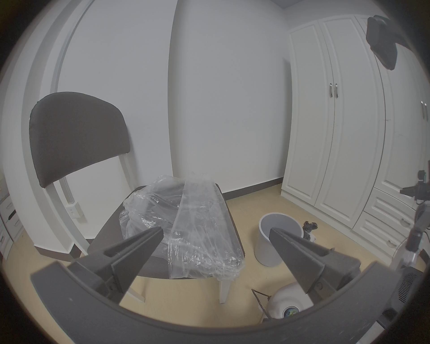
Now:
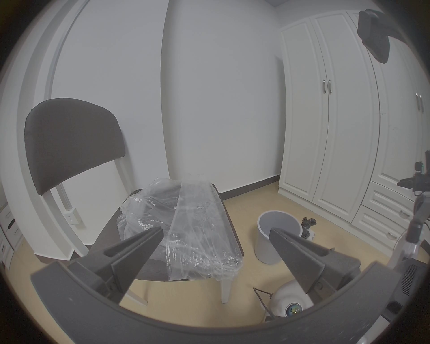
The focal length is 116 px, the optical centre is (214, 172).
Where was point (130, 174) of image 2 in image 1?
[134, 170]
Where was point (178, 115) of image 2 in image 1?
[184, 114]
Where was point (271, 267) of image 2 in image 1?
[270, 269]
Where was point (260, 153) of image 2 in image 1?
[264, 154]
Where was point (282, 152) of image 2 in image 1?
[286, 154]
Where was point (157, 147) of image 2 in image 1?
[162, 145]
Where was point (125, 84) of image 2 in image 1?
[133, 81]
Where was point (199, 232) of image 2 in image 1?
[202, 231]
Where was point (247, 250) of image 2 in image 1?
[248, 251]
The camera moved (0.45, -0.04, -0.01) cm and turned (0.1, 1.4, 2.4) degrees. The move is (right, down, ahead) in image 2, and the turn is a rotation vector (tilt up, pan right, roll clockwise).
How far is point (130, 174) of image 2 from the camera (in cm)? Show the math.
Match in image 1: (134, 170)
Lens distortion: too large to triangulate
Estimated depth ≈ 47.3 cm
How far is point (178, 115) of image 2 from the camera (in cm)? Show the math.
Match in image 1: (184, 114)
Lens distortion: too large to triangulate
Estimated depth ≈ 73.9 cm
